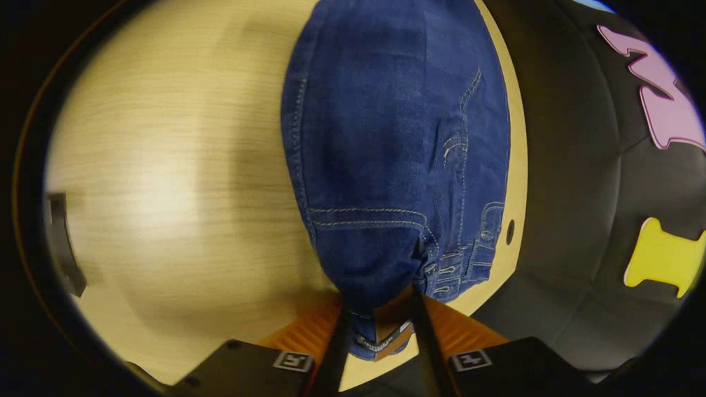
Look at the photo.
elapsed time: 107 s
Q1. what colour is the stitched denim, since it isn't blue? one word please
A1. blue

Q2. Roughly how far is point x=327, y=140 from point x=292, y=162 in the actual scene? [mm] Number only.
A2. 20

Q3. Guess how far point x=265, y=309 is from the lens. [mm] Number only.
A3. 98

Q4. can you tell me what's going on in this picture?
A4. a gripper is pinching a folded piece of denim clothing on a light wood-look surface, with a couple of colourful cut-out shapes off to the side.

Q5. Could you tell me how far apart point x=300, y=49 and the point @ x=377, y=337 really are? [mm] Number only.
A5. 177

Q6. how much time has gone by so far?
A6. 107 seconds

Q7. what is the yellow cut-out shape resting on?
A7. it's on the black padded surface.

